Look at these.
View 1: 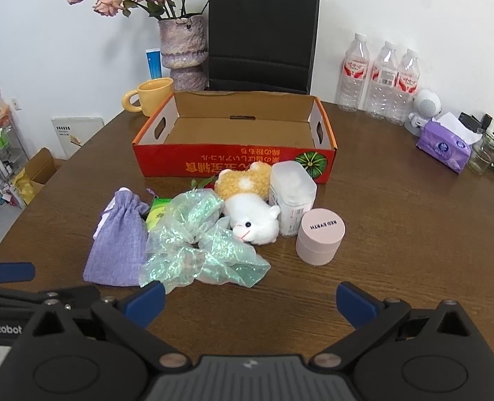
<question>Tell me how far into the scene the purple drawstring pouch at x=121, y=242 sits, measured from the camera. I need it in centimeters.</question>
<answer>32.1</answer>
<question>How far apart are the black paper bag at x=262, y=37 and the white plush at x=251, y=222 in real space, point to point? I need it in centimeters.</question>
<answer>45.2</answer>
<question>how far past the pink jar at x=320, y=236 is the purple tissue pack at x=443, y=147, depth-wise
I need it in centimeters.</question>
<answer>19.2</answer>
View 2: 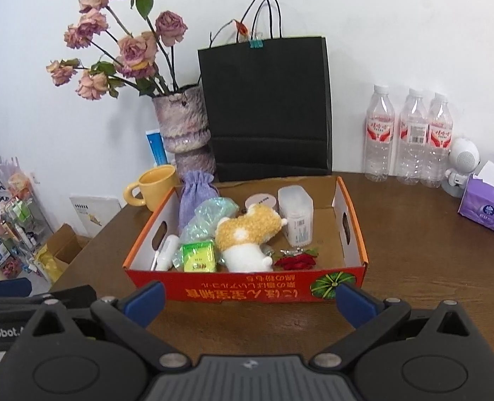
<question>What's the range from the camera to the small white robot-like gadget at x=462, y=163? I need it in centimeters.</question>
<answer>43.7</answer>
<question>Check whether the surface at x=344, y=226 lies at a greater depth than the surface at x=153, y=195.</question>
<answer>no</answer>
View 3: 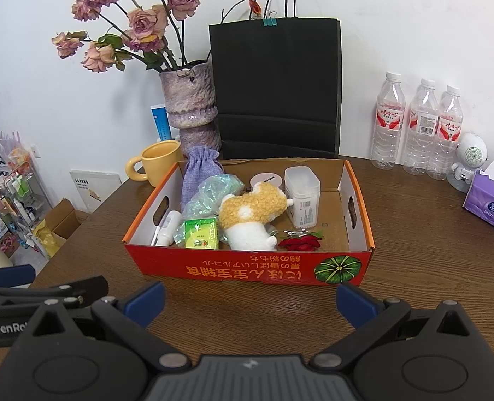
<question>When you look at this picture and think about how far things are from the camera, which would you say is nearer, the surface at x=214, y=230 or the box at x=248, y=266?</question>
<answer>box at x=248, y=266</answer>
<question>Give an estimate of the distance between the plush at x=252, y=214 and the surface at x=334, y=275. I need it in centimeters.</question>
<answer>13.8</answer>
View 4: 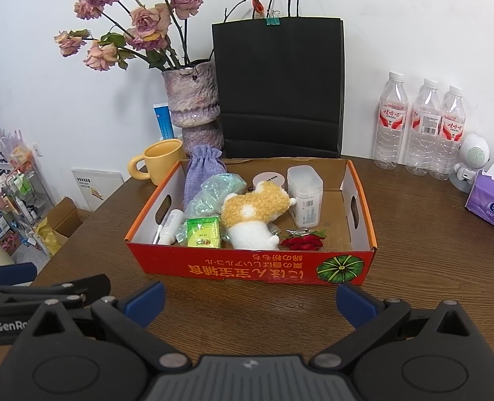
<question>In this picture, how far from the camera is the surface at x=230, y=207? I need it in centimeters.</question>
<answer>36.7</answer>
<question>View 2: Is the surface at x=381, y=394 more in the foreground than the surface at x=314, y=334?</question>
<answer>yes</answer>
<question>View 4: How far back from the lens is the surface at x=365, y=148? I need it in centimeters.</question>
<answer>59.4</answer>
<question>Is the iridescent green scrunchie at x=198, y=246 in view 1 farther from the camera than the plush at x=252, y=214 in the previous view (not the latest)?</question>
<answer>no</answer>
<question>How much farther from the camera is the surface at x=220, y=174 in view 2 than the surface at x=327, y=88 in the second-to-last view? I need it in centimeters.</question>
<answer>19.5</answer>
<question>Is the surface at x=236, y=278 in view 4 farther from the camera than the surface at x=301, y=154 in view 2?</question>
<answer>no</answer>
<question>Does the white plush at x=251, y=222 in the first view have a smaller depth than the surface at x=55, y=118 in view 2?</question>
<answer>yes</answer>
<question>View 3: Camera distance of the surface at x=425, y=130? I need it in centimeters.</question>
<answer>45.5</answer>
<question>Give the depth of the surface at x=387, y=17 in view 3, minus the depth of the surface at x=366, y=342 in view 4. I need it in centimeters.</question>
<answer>33.2</answer>
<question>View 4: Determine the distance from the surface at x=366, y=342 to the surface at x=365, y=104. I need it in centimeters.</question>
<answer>59.2</answer>
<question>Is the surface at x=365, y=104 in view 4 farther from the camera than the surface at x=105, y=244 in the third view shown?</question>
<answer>yes</answer>
